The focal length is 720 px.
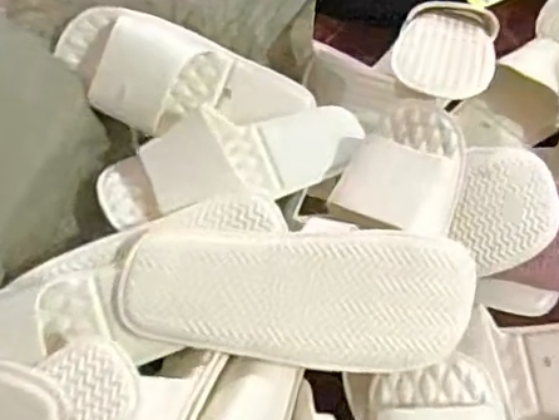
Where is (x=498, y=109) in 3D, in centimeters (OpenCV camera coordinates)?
(24.0, -11.0, 75.9)

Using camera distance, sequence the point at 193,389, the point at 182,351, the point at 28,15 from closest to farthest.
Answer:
the point at 193,389, the point at 182,351, the point at 28,15

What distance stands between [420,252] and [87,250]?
0.27 meters

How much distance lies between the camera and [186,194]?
2.066ft

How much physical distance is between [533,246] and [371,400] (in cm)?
18.9

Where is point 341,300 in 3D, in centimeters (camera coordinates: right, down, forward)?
(5.4, 7.6, 61.6)

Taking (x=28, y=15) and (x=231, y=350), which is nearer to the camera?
(x=231, y=350)

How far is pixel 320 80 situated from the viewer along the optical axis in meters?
0.74

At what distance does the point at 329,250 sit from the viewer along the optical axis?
0.61 m

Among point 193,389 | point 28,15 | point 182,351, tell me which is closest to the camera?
point 193,389

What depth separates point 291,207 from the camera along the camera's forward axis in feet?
2.17

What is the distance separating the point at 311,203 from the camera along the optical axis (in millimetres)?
666

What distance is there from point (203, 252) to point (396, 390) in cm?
19.6

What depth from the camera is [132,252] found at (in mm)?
610

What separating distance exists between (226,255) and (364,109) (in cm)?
21.8

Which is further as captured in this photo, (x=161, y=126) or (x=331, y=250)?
(x=161, y=126)

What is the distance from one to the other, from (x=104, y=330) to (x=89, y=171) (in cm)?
16.0

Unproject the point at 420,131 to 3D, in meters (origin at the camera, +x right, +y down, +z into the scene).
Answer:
(0.127, -0.071, 0.632)

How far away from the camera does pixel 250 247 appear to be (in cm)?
61.4

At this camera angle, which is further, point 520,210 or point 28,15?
point 28,15

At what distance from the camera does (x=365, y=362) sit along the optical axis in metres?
0.61

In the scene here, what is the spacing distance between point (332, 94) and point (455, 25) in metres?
0.15

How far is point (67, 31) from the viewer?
68.6 cm
